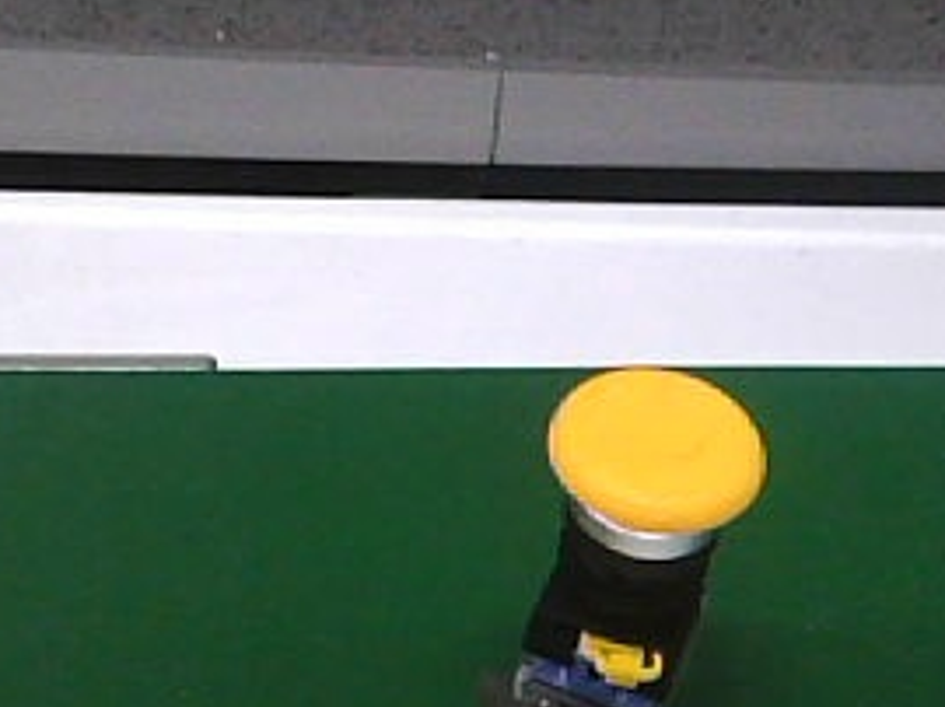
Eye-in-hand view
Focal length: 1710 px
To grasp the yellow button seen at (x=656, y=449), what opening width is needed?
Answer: About 0.038 m across.
